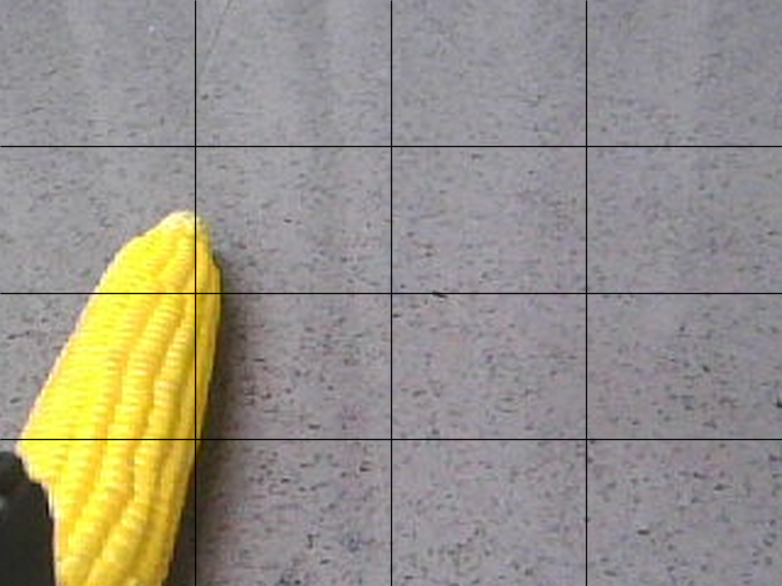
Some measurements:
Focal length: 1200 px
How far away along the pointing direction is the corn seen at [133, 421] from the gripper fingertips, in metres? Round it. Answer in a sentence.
That'd be 0.19 m.
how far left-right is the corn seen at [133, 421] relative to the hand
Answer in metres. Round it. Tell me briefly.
From here, 0.08 m left.
